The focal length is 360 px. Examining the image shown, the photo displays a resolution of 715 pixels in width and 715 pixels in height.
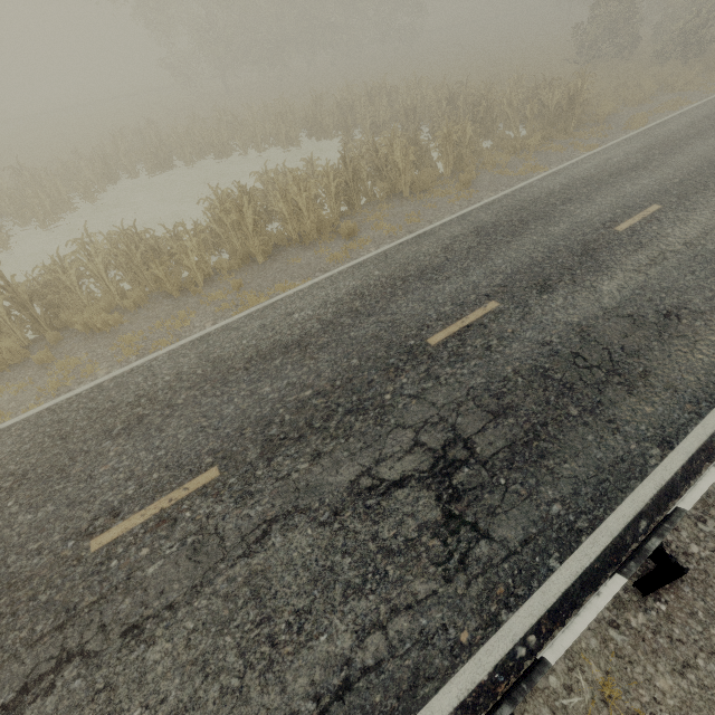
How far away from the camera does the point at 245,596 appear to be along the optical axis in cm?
408

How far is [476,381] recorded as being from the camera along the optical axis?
581cm

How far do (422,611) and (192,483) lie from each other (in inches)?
136

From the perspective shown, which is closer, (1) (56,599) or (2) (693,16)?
(1) (56,599)

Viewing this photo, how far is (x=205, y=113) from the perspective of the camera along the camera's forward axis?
29.0 metres

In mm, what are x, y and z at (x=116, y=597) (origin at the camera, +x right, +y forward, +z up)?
(-2841, 4219, -2828)

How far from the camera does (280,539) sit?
446cm

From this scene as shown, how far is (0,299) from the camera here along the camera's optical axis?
8.18m

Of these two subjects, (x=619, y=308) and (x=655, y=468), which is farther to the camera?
(x=619, y=308)

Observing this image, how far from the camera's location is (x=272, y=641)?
3.77 m

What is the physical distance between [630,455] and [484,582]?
2.64 meters

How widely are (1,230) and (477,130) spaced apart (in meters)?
20.1

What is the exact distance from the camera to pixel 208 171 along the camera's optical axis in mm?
19656

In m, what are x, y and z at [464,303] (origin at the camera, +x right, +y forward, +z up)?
(2.16, 7.25, 1.10)

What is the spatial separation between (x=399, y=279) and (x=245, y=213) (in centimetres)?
435

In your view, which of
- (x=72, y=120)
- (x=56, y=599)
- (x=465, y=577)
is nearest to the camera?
(x=465, y=577)

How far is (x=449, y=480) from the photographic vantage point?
15.5 ft

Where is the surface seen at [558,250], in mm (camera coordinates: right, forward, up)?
(4571, 8148, 2432)

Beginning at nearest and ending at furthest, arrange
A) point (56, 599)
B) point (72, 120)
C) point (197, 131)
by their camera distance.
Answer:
1. point (56, 599)
2. point (197, 131)
3. point (72, 120)

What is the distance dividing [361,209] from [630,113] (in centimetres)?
1333

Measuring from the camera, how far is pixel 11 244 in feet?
49.8

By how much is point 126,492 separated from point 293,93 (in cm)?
3283

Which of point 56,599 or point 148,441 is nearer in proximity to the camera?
point 56,599
